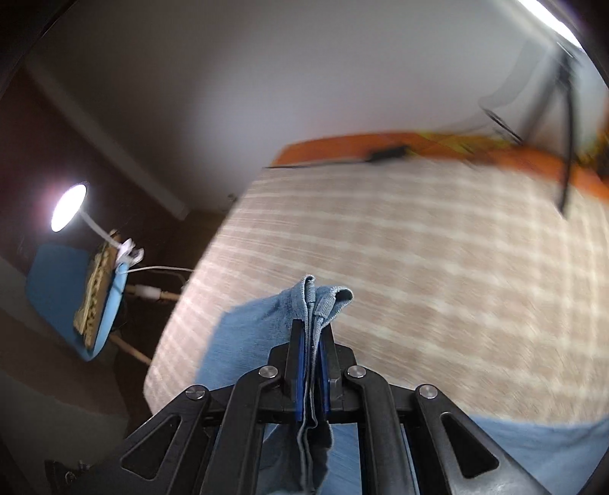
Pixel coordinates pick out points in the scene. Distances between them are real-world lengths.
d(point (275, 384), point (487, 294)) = 0.20 m.
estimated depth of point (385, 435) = 0.05 m.
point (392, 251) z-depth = 0.23 m.
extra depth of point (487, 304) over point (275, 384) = 0.09 m.
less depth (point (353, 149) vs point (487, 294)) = Point (487, 294).
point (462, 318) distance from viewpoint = 0.17 m.
